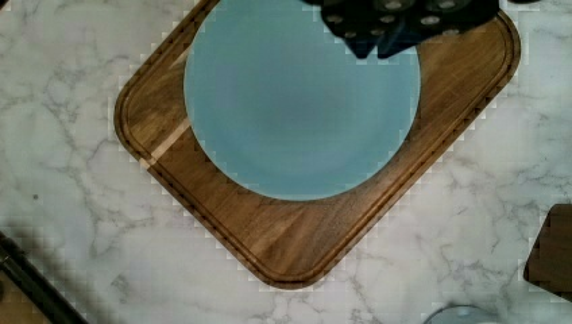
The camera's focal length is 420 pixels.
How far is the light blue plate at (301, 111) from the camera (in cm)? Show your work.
Actual size ≈ 24.6 cm
Opposite edges: (189, 58), (396, 148)
Size in pixels = √((396 − 189)² + (148 − 58)²) = 226 px
Depth = focal length × actual size / size in pixels = 420 × 24.6 / 226 = 45.7 cm
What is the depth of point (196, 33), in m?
0.485
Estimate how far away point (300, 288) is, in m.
0.452
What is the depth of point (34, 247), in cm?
49.6
